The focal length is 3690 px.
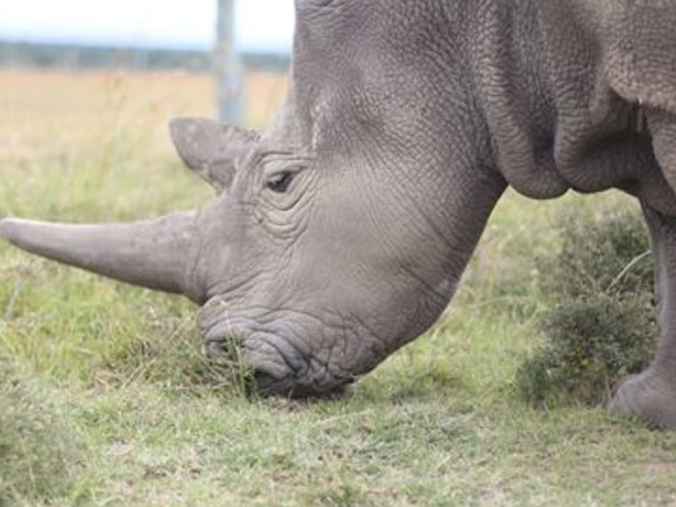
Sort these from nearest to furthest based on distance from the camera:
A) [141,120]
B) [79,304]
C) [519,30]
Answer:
[519,30], [79,304], [141,120]

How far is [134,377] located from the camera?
13504 millimetres

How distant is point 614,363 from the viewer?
13.6 metres

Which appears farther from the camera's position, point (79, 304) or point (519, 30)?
point (79, 304)

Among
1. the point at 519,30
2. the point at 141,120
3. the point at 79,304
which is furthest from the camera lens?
the point at 141,120

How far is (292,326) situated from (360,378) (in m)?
0.90

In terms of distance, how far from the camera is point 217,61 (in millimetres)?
24154

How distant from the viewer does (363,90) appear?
1232 centimetres

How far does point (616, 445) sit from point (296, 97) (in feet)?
5.65

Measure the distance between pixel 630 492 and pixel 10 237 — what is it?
3606mm

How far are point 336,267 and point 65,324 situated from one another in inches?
115

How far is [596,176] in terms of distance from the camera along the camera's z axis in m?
12.0

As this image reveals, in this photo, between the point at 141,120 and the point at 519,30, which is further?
the point at 141,120

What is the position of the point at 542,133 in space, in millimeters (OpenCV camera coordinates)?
(674, -396, 12127)

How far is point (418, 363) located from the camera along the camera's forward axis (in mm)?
14683

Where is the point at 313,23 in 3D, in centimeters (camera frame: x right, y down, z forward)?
(-8, -78, 1251)

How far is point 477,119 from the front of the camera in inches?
480

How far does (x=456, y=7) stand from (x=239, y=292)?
4.74ft

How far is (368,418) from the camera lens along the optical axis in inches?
485

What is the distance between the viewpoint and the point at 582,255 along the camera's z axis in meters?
15.9

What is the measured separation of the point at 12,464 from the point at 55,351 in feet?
13.4

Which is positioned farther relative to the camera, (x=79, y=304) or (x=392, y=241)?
(x=79, y=304)

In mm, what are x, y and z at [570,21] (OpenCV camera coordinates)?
(715, -715, 11364)
